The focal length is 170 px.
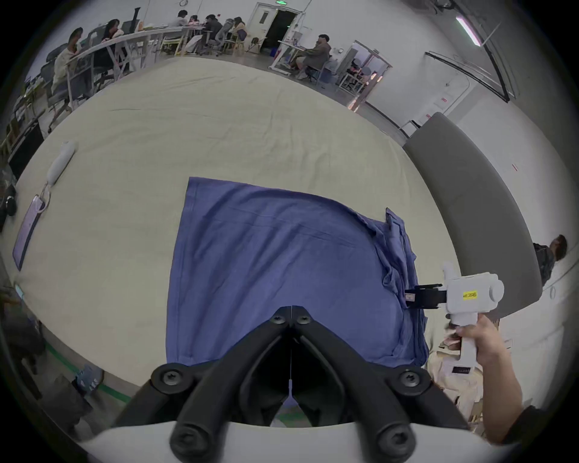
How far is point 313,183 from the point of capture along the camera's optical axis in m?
0.386

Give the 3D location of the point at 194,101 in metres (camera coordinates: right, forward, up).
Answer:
(-0.293, 0.372, 0.402)

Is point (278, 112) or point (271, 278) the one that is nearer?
point (271, 278)

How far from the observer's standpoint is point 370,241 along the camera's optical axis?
0.370 m

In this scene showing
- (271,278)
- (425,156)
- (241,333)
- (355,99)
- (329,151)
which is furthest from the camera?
(355,99)

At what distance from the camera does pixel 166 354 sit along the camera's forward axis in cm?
13.9

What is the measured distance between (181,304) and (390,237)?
434 millimetres

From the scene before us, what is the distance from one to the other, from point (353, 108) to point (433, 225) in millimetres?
4516

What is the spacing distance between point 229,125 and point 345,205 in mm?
359

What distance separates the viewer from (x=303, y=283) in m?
0.263

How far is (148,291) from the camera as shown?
0.545 ft

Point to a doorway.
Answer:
(284, 30)

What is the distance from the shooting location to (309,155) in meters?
0.435

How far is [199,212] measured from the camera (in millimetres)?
243

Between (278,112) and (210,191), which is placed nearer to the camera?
(210,191)

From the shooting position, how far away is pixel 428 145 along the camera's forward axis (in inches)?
36.76

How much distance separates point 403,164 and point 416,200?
0.352 metres

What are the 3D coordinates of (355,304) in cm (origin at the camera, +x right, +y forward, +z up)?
(11.9, 28.0, -13.2)
